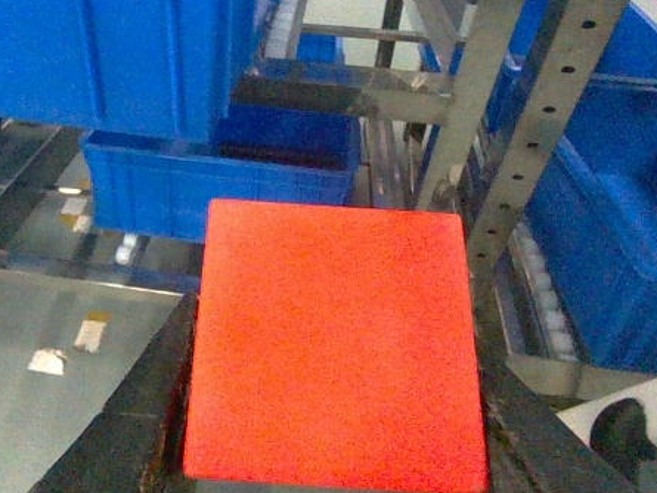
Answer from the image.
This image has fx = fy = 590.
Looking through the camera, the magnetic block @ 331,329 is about 0.075 meters away.
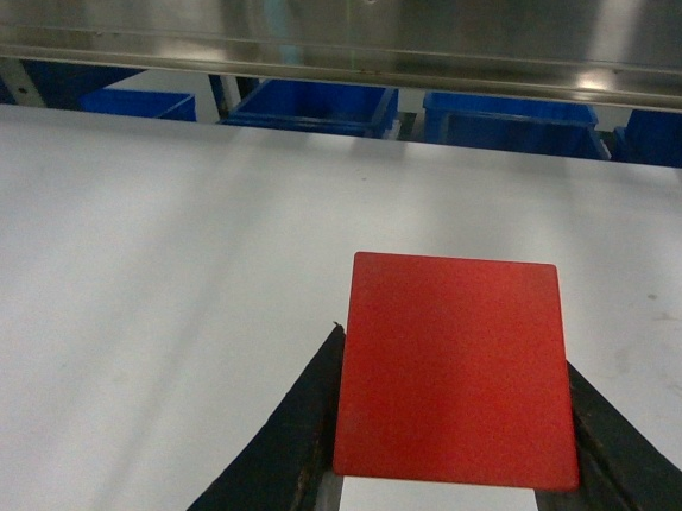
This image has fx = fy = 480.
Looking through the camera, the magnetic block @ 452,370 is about 0.074 meters away.
